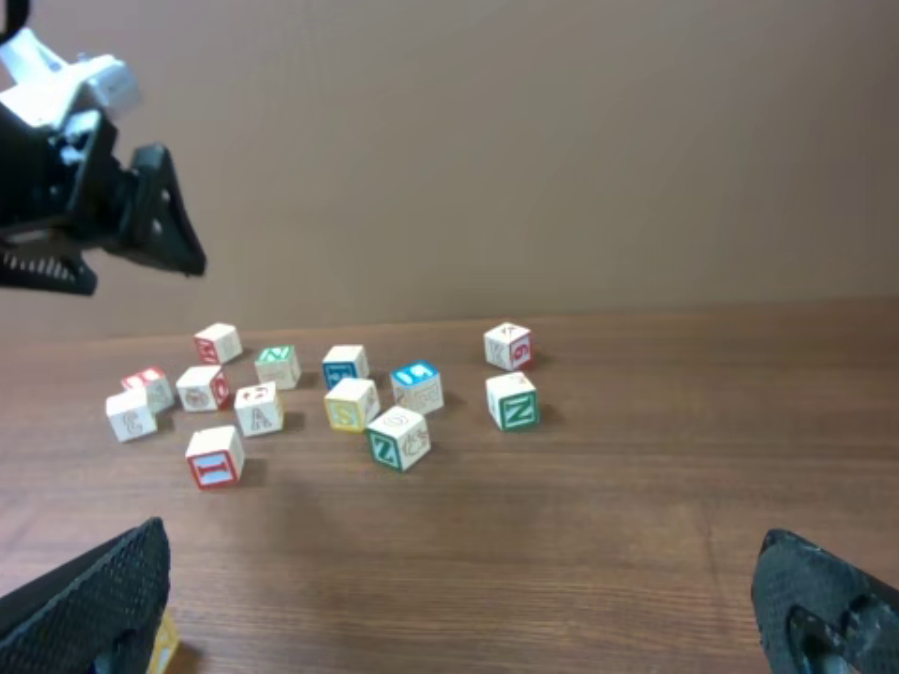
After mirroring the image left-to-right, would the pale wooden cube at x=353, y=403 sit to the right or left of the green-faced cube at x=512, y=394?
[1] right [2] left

[1]

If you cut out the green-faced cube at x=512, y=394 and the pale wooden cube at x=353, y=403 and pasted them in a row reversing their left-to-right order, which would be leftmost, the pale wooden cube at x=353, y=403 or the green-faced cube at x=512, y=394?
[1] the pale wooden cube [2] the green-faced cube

[2]

